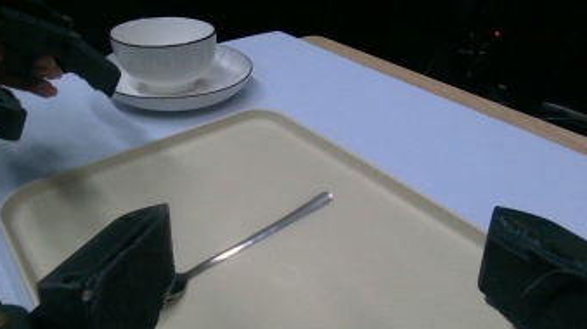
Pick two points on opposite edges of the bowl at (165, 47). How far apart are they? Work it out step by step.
Real size ≈ 10.3 cm
Edges: (115, 55), (213, 55)
Apparent size = 213 - 115 = 98 px
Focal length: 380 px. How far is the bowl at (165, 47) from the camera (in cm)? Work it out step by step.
Distance = focal length · real size / apparent size = 380 · 10.3 / 98 = 39.9 cm
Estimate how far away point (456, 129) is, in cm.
42.4
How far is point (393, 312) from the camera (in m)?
0.23
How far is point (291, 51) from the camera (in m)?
0.59
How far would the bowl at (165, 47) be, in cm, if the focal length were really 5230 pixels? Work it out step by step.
Distance = focal length · real size / apparent size = 5230 · 10.3 / 98 = 549.7 cm
